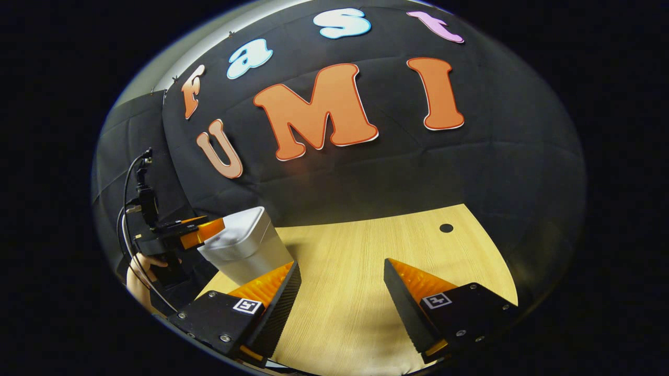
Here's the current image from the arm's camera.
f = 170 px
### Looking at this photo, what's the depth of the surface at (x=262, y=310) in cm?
6.4

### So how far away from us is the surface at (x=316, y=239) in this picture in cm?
78.0

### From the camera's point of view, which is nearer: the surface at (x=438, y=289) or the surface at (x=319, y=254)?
surface at (x=438, y=289)

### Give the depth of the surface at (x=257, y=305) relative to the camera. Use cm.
6.5

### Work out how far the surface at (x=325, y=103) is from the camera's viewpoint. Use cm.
48.2

